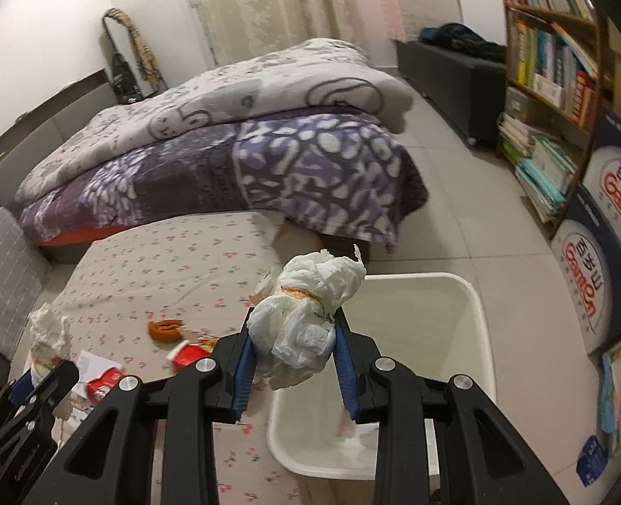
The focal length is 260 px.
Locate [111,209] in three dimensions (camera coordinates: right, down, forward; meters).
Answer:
(-0.507, -0.110, 0.523)

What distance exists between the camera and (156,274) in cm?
36.1

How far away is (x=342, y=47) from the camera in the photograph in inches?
41.47

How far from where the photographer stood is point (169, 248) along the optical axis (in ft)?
1.311

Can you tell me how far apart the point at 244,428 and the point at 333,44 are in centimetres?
155.3

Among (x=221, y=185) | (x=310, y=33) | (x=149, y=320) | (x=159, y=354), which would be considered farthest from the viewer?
(x=310, y=33)

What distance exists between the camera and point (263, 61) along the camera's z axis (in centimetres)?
103.8

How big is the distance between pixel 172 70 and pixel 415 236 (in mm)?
2761

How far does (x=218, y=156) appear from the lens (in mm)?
424

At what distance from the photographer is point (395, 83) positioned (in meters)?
0.430

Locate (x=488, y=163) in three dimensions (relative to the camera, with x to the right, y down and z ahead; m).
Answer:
(0.731, -0.357, 0.845)

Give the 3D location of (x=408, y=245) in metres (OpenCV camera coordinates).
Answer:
(0.261, -0.017, 0.666)

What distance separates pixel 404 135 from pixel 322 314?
3.916 ft

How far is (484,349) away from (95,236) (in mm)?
942

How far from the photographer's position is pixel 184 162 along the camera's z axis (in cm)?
43.8

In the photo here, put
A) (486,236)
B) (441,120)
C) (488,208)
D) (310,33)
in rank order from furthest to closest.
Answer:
1. (310,33)
2. (441,120)
3. (488,208)
4. (486,236)

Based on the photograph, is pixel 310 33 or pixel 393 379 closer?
pixel 393 379

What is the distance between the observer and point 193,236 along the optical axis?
0.410 m

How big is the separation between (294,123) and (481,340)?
440 mm

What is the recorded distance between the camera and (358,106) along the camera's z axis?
43.8cm

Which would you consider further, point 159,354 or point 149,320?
point 149,320

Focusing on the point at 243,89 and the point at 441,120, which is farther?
the point at 441,120

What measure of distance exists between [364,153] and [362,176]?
0.131 ft
